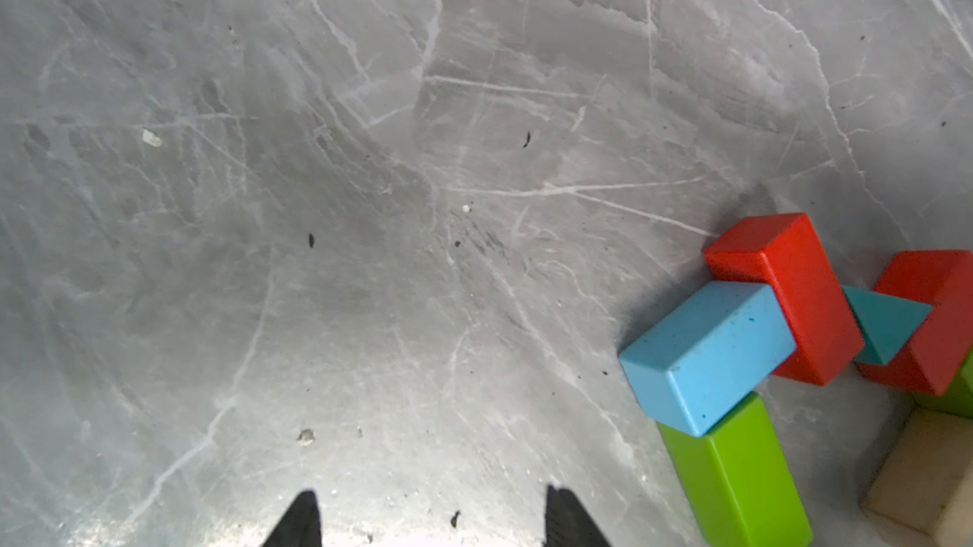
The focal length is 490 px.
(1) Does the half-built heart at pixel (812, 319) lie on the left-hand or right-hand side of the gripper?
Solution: right
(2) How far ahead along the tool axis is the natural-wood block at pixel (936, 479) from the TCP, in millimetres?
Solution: 89 millimetres
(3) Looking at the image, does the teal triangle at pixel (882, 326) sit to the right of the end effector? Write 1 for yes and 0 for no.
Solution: 1
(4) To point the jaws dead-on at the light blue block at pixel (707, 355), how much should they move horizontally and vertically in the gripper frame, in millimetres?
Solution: 94 millimetres to the right, 29 millimetres down
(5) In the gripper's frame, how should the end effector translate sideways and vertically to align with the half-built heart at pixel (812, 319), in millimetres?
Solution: 143 millimetres to the right, 27 millimetres down
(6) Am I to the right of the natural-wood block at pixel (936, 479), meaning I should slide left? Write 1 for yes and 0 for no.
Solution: 0
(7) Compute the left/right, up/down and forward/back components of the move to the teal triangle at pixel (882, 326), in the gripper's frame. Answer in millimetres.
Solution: 180 millimetres to the right, 36 millimetres down, 104 millimetres forward
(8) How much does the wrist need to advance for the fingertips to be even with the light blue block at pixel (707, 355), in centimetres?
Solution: 7.9 centimetres
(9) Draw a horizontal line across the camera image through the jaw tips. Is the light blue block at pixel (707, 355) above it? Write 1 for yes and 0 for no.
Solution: 1
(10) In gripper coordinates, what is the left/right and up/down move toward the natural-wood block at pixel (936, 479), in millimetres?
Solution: 222 millimetres to the right, 105 millimetres down
